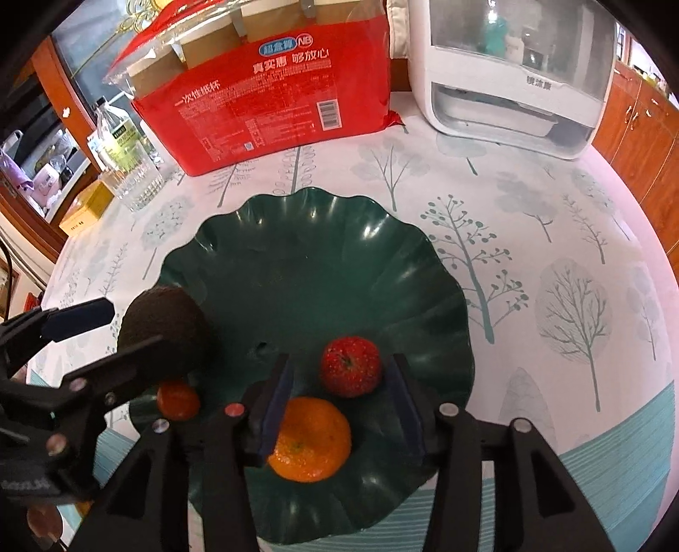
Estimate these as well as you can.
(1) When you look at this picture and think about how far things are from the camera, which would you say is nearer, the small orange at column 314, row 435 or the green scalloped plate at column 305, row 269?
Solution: the small orange
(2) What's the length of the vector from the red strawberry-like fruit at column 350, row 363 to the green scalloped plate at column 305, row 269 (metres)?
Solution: 0.081 m
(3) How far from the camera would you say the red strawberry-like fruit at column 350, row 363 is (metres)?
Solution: 0.125 m
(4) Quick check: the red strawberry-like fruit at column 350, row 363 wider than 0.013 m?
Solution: yes
